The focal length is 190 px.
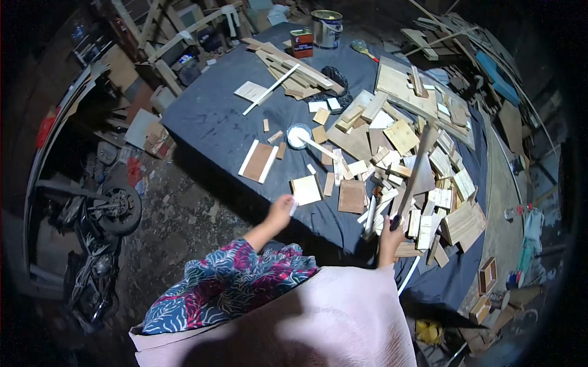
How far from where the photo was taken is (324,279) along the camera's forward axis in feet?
0.746

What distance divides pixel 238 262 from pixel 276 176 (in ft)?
1.231

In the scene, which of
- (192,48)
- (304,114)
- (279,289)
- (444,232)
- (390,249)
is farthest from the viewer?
(192,48)

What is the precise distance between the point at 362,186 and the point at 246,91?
687 mm

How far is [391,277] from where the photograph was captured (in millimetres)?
371

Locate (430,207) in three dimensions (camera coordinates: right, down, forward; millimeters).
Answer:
(533, 81, 546)

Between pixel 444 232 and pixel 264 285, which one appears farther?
pixel 444 232

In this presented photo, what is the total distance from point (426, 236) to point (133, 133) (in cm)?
273.8

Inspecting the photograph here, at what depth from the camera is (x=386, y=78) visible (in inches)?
29.93

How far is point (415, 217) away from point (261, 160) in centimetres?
61.0

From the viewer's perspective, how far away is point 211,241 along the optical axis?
138.3cm

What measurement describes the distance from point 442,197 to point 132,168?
272.5 centimetres

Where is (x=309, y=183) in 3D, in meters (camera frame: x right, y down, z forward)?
(0.079, -0.006, 0.656)

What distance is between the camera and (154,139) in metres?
1.682

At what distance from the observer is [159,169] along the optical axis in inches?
65.76

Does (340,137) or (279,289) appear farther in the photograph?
(340,137)

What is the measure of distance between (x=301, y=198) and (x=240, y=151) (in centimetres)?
31.0

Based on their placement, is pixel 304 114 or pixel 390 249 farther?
pixel 304 114

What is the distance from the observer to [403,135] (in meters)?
0.613

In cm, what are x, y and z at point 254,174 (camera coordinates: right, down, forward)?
(-11.9, -3.8, 68.2)

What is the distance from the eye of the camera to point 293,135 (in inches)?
27.37

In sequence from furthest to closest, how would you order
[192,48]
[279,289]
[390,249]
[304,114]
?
[192,48] > [304,114] > [390,249] > [279,289]

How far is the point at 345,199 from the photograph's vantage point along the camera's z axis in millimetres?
628
